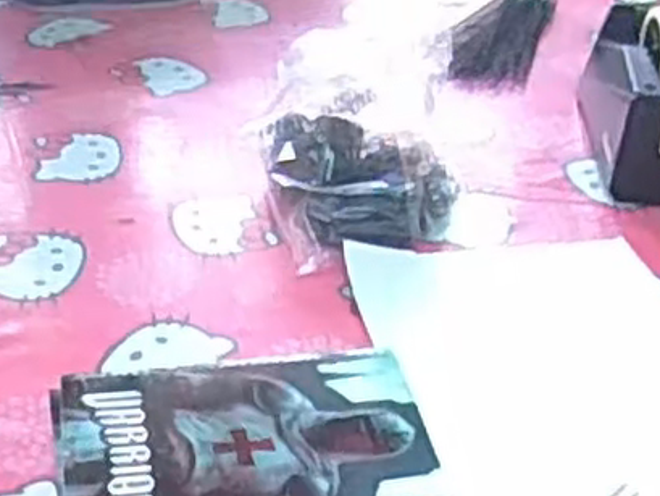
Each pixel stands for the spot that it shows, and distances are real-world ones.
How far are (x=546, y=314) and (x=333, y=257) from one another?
14.4cm

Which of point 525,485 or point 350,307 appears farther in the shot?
point 350,307

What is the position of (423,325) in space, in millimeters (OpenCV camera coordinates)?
(59, 49, 705)

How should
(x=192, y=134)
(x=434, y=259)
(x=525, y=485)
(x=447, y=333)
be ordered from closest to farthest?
(x=525, y=485), (x=447, y=333), (x=434, y=259), (x=192, y=134)

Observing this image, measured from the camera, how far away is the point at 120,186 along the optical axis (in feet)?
2.733

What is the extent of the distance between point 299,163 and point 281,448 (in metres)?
0.261

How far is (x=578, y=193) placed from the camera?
878 mm

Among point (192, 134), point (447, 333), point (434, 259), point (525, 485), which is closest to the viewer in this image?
point (525, 485)

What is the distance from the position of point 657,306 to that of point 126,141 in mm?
434

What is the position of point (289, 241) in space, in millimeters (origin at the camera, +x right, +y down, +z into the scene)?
(-29, -5, 767)

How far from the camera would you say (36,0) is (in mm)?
1146

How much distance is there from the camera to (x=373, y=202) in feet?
2.458

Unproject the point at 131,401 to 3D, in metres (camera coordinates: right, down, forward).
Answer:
(-0.112, 0.086, 0.609)

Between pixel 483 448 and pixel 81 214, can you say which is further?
pixel 81 214

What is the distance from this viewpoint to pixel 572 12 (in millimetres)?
1195

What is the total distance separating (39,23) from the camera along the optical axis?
3.569 feet

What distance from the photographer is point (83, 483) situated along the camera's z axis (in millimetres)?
556

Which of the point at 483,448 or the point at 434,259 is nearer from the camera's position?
the point at 483,448

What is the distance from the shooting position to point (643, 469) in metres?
0.577

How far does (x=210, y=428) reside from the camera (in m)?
0.597

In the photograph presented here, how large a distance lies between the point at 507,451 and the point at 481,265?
20.2cm

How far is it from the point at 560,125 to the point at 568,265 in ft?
0.778

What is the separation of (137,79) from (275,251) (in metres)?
0.315
